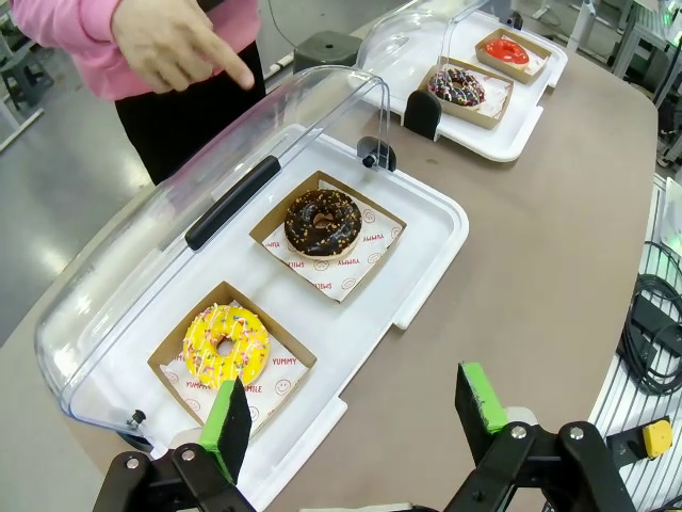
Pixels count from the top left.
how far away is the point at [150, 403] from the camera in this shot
14.7 inches

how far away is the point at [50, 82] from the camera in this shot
92.7 inches

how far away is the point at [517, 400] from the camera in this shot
15.0 inches

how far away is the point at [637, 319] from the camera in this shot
21.5 inches

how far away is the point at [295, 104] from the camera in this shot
13.8 inches

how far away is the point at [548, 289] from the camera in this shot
17.4 inches

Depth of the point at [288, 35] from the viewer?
87.0 inches

